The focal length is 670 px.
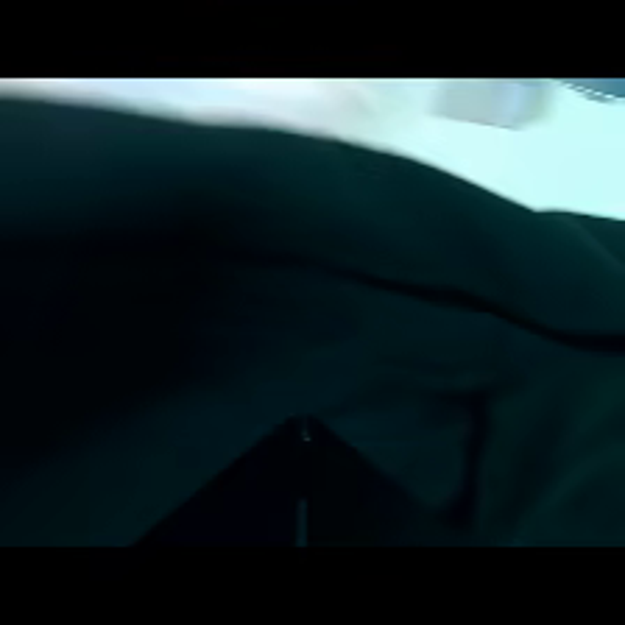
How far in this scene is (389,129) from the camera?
0.30 metres
